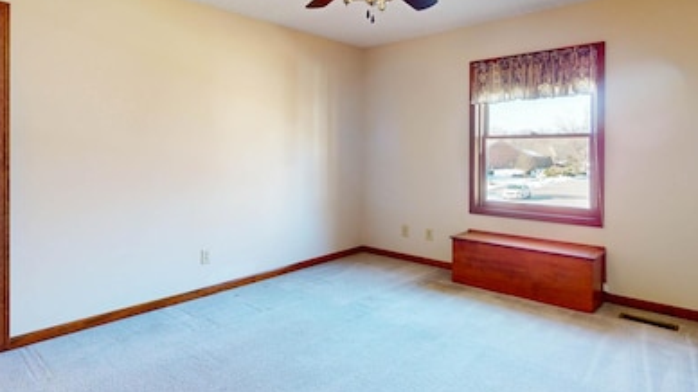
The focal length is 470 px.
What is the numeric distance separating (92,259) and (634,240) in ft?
13.9

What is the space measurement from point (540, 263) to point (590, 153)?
1.05m

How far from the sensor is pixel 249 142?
14.6 feet

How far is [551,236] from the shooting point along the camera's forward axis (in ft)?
14.2

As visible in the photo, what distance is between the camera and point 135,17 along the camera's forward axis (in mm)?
3490

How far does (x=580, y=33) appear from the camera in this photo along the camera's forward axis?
394cm

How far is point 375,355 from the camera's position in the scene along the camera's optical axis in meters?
3.05

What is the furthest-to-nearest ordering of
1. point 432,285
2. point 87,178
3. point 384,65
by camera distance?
point 384,65 → point 432,285 → point 87,178

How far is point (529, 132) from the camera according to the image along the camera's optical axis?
446cm

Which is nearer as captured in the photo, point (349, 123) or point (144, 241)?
point (144, 241)

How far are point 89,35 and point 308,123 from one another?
232cm

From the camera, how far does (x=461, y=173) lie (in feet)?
16.1

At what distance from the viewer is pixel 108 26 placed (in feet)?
11.0

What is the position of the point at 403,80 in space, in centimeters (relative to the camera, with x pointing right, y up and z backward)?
(62, 135, -526)

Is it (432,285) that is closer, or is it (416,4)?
(416,4)

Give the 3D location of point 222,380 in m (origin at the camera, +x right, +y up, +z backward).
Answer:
(-0.72, -1.03, -2.73)

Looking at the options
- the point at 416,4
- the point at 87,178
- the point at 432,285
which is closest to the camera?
the point at 416,4

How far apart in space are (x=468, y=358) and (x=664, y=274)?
191cm

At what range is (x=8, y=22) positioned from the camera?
2877 mm

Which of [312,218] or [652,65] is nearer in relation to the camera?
[652,65]

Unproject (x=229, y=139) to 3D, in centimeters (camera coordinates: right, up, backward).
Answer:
(-112, 54, -428)

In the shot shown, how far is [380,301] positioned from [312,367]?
49.5 inches

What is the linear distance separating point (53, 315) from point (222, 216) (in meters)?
1.48
